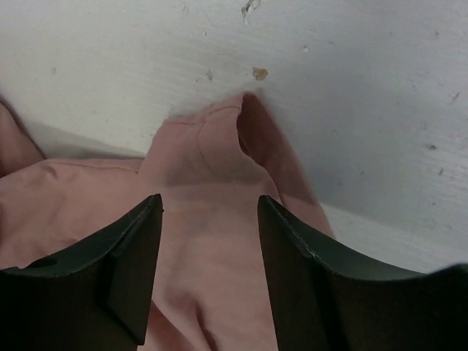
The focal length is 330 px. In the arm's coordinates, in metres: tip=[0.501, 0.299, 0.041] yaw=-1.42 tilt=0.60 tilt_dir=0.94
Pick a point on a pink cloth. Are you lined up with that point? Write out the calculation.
Pink cloth: pixel (212, 161)
Going straight down, the gripper lands at: (222, 183)
Gap right in the image ≈ -0.003 m
Gap up in the image ≈ 0.013 m
Image right, in the arm's axes = (cos(yaw), sin(yaw)) = (cos(-1.42), sin(-1.42)) = (0.150, -0.989)
Image up, in the arm's axes = (-sin(yaw), cos(yaw)) = (0.989, 0.150)
Move = gap right × image right + gap up × image up = -0.003 × (0.150, -0.989) + 0.013 × (0.989, 0.150) = (0.012, 0.005) m
Goal = tip + move = (0.501, 0.299) + (0.012, 0.005) = (0.513, 0.304) m
Length of the move = √(0.012² + 0.005²) = 0.013 m
Lined up (within 0.02 m)? 0.013 < 0.02, so yes
